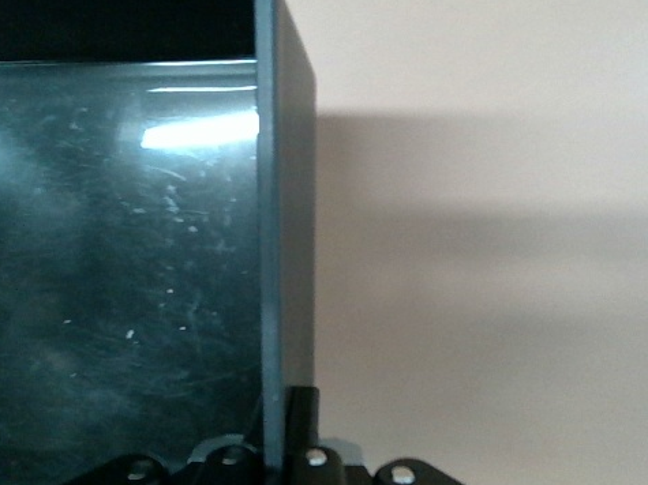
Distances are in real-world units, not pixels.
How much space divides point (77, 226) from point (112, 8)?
98mm

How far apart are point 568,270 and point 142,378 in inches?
9.80

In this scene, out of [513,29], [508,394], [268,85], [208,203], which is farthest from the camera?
[508,394]

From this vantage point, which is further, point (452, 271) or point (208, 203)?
point (452, 271)

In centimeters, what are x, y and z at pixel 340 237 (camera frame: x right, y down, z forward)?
(1.0, -0.3, 32.6)

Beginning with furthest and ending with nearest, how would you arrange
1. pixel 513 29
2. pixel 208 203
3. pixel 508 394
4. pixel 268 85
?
pixel 508 394 > pixel 513 29 > pixel 208 203 > pixel 268 85

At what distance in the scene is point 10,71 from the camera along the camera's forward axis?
0.21 m

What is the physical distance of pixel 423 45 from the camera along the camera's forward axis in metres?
0.30

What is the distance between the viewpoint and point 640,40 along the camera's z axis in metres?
0.30

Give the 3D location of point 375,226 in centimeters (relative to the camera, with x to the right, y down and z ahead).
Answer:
(3.2, -1.0, 32.4)

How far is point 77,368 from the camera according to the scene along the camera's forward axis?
9.10 inches

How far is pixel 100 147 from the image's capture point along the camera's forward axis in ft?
0.70

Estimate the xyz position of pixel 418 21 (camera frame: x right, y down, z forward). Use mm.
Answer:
(55, -129, 302)

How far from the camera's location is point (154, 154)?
212 millimetres

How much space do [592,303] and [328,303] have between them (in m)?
0.16

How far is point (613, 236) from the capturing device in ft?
1.04

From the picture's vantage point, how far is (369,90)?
0.31m

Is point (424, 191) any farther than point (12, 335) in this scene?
Yes

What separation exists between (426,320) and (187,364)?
162 mm

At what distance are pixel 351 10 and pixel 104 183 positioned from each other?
0.18 meters

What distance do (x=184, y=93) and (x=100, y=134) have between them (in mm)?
39

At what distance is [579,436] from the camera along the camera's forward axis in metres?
0.34

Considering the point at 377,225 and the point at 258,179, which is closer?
the point at 258,179
